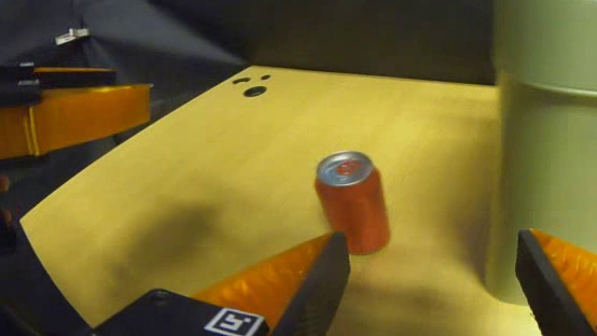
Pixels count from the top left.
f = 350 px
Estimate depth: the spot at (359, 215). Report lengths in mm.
roughly 321 millimeters
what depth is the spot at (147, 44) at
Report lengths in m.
roughly 0.853 meters
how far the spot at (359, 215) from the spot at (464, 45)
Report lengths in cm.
roughly 41.8 centimeters
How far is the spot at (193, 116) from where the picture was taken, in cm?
roughly 75.2 centimeters
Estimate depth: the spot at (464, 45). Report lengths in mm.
roughly 513 millimeters
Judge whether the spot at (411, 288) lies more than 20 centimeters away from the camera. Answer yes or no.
yes
